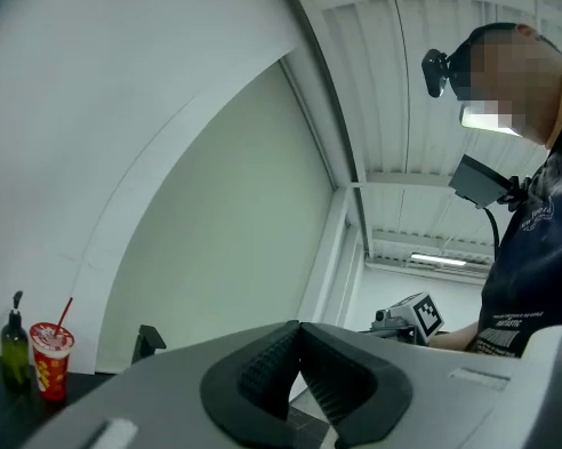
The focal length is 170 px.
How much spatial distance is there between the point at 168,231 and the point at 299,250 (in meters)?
1.010

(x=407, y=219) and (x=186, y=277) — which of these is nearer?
(x=186, y=277)

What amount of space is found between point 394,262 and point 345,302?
6.725 ft

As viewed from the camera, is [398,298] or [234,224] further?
[398,298]

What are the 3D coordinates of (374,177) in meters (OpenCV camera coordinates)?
(1.092, -0.575, 1.867)

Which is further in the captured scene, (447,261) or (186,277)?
(447,261)

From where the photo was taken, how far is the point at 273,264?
3.587 feet

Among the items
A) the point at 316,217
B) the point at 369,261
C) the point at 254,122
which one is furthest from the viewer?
the point at 369,261

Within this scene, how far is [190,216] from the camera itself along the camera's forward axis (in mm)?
622

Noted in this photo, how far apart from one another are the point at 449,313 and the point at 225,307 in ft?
14.773

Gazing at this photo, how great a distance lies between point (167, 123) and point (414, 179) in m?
2.177

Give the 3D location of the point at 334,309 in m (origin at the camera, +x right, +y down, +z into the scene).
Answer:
(0.724, 1.165, 2.142)

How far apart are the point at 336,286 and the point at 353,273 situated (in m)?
0.867

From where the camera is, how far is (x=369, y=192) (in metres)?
2.246

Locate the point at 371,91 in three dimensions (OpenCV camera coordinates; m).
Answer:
(0.715, -1.109, 1.136)

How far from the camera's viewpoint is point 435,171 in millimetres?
1467

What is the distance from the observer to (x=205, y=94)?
0.482 meters

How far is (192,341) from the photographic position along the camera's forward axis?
618 mm

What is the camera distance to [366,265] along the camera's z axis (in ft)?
13.257

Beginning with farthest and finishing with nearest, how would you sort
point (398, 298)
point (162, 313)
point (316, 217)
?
1. point (398, 298)
2. point (316, 217)
3. point (162, 313)

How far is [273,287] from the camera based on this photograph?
1104 millimetres

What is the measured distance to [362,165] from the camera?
1.675 m

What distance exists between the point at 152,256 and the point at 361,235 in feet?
10.751
